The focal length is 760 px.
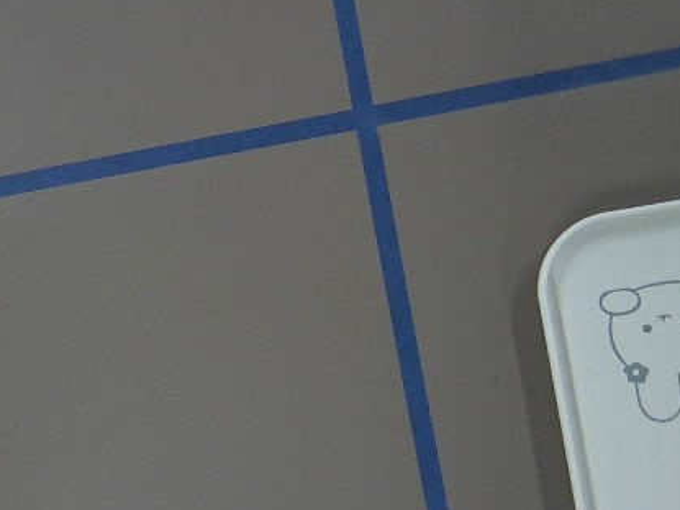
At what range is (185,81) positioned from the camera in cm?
36.0

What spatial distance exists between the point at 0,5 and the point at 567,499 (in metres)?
0.357

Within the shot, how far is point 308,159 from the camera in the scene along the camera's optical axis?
0.360 m

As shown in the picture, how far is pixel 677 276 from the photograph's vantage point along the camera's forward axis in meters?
0.360

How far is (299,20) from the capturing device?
361 mm

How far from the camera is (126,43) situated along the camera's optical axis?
36.0 cm

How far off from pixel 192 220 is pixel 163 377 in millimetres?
76

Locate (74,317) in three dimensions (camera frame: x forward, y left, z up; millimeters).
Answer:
(358, 127, -30)

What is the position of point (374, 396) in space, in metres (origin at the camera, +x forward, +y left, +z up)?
(0.360, -0.016, -0.066)

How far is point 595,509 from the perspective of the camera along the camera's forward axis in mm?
360

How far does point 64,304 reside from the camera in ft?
1.175

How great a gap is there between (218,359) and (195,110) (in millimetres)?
119

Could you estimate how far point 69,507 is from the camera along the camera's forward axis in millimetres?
357

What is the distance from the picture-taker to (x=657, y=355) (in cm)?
36.0

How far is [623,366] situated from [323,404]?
139 millimetres

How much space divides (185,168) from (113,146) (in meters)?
0.036

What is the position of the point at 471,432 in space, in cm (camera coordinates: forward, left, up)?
(36.0, -6.1, -8.2)

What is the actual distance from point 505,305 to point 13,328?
23.4cm
